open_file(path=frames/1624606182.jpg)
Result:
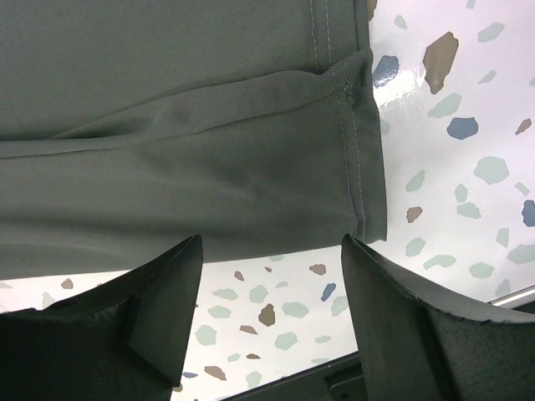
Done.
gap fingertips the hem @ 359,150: 6.9 centimetres
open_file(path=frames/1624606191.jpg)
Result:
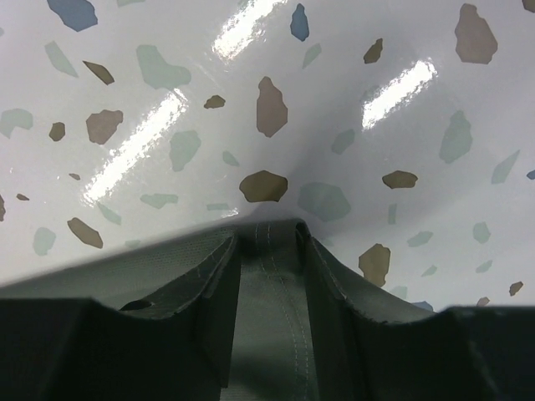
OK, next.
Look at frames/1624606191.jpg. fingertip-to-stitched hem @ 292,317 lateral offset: right by 1.1 centimetres
